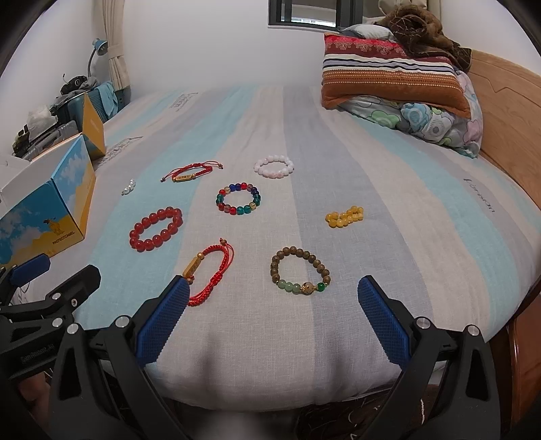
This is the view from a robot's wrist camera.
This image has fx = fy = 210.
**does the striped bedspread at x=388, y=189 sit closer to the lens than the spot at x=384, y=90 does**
Yes

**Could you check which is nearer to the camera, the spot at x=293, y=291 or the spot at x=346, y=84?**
The spot at x=293, y=291

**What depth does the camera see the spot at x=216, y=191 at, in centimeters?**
About 30.8 cm

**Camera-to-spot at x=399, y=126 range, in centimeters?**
About 70.1 cm

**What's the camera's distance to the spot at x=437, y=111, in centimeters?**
About 53.5 cm

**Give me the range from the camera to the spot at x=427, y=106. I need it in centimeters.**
About 55.1 cm

